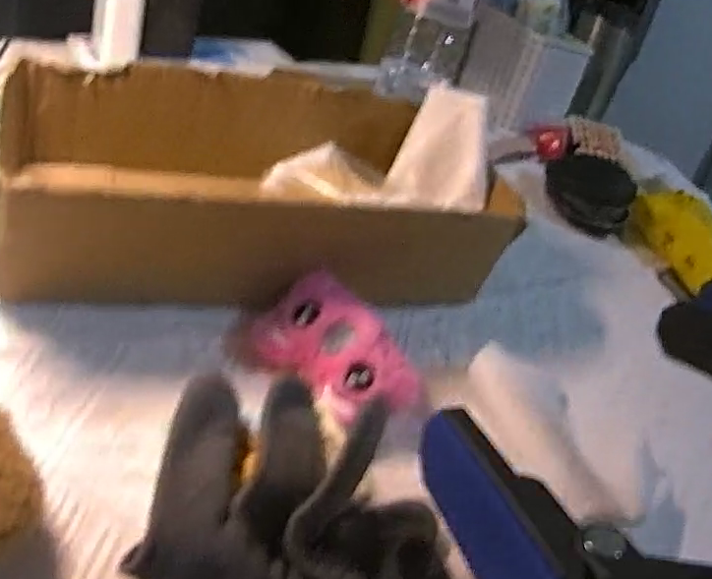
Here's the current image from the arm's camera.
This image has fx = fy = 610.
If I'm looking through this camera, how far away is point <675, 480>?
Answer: roughly 30.2 centimetres
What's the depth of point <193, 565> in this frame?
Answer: roughly 14.7 centimetres
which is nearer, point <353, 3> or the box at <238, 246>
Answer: the box at <238, 246>
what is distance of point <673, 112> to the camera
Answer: roughly 193.0 centimetres
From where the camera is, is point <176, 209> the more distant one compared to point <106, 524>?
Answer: yes
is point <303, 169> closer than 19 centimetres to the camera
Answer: no
